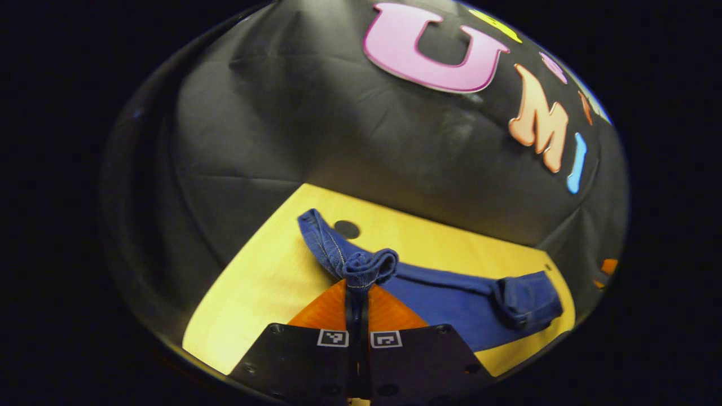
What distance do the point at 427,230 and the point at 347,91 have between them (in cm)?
40.9

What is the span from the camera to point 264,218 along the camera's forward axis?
45.5 cm

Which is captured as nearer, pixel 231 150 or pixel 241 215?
pixel 231 150

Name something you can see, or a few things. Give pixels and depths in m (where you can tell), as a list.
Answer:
- yellow table (247, 292): 0.164 m
- bunched cuffs (366, 267)

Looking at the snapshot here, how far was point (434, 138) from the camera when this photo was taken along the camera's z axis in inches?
13.25

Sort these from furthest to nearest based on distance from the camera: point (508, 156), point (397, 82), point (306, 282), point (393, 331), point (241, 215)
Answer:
point (241, 215), point (508, 156), point (397, 82), point (306, 282), point (393, 331)

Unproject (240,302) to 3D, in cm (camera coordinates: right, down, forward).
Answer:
(-14.2, 12.7, 14.8)

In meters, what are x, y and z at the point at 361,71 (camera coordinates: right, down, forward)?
(0.001, -0.309, 0.265)

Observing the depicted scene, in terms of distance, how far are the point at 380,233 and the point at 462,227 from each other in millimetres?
285

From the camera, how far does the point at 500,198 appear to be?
401 millimetres

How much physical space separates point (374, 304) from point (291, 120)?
0.40 meters

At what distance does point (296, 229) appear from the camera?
0.978 feet

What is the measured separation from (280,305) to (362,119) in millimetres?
384

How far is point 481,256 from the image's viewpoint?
1.290 feet

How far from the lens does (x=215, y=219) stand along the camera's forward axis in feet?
1.36

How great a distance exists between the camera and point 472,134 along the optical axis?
316 millimetres

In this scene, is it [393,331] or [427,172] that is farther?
[427,172]

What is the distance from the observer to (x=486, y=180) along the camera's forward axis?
376 millimetres
